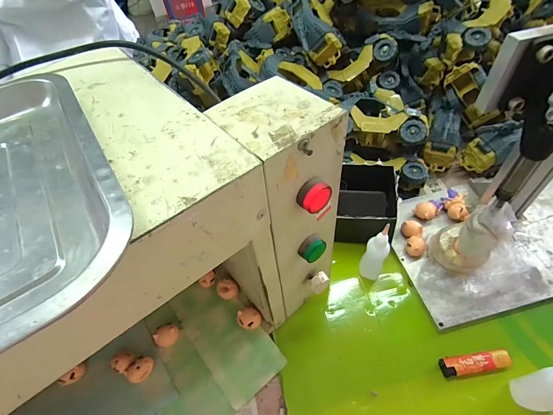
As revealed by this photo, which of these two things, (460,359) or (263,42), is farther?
(263,42)

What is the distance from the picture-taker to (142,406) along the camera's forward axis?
14.04 inches

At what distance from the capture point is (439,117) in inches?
20.89

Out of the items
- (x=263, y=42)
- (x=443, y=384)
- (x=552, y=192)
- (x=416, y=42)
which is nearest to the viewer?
(x=443, y=384)

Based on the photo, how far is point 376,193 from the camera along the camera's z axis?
0.489m

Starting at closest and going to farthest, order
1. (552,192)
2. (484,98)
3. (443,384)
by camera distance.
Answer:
(484,98) < (443,384) < (552,192)

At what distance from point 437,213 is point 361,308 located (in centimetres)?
20.0

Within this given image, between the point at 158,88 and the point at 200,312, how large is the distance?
0.289 m

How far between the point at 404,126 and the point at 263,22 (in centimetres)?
34.3

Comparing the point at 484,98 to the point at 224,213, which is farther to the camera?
the point at 484,98

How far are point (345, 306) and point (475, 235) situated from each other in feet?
0.604

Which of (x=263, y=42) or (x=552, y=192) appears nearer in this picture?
(x=552, y=192)

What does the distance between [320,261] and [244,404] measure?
188 millimetres

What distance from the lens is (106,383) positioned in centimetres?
37.1

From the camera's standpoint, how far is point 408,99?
60.0 centimetres

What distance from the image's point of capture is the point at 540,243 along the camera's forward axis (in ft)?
1.467

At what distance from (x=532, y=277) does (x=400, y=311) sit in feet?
0.602

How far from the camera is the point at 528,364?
14.26 inches

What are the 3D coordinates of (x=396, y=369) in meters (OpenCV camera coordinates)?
(0.144, 0.195, 0.375)

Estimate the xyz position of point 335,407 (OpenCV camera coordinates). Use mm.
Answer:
(67, 229, 355)

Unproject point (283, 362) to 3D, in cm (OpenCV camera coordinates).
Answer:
(0.8, 19.1, 38.2)

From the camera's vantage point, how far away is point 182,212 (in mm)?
184

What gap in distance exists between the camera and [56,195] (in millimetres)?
195
